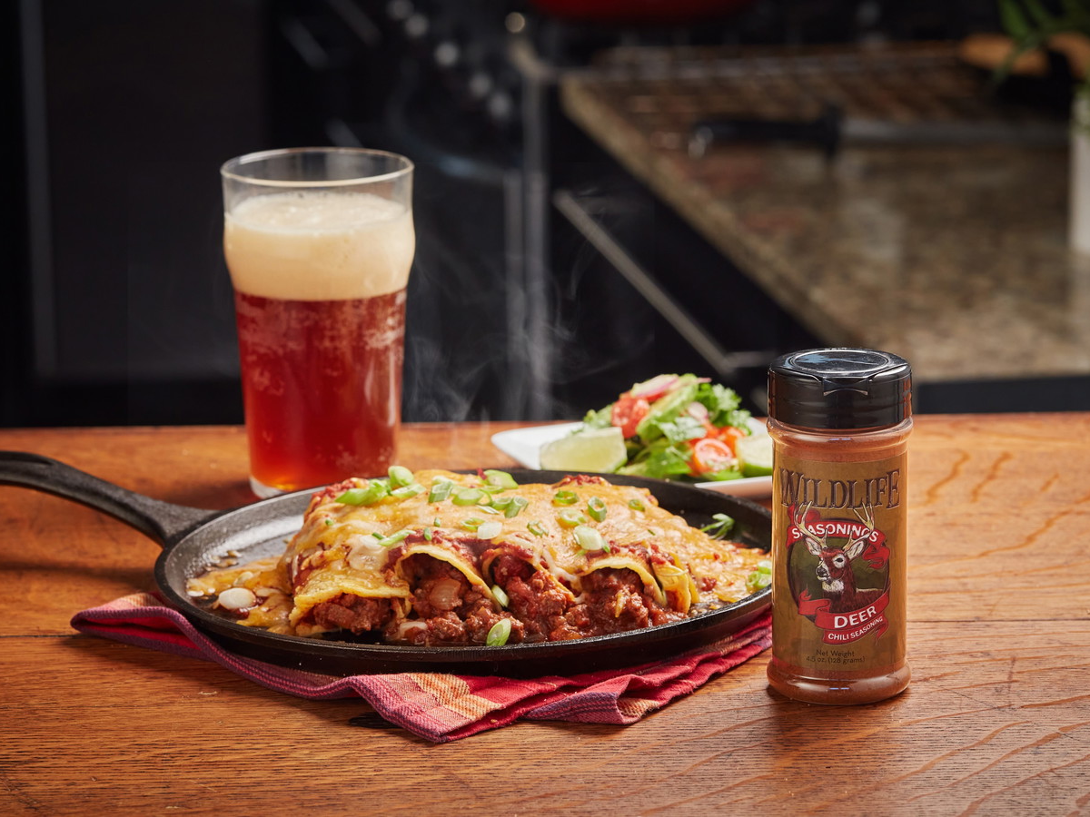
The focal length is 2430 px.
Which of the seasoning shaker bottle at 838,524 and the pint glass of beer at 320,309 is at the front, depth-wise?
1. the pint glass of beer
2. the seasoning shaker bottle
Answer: 2. the seasoning shaker bottle
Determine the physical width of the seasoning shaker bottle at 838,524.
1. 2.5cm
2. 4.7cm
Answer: 2. 4.7cm
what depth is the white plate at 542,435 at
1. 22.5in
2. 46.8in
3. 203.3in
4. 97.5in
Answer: 2. 46.8in
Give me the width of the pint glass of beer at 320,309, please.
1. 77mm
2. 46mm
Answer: 1. 77mm
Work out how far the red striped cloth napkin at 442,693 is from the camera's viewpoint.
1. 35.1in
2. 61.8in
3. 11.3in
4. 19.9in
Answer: 1. 35.1in
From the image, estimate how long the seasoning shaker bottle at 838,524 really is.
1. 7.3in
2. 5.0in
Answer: 2. 5.0in
